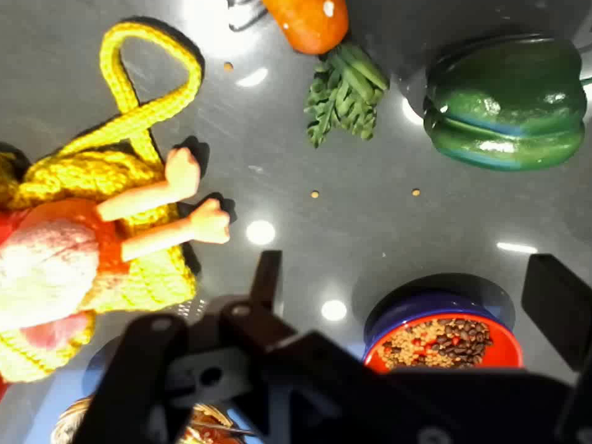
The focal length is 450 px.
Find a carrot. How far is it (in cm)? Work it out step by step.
Position in the image: (312, 22)
Edge pixels: (280, 27), (348, 27)
Size in the image = 348 - 280 = 68 px
True size ~ 3.8 cm
Distance from the camera = focal length * true size / size in the image = 450 * 3.8 / 68 = 25.1 cm
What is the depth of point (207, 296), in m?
0.399
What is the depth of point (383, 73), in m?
0.300
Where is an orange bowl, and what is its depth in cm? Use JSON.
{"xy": [504, 352], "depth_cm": 40.1}
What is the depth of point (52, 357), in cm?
34.3
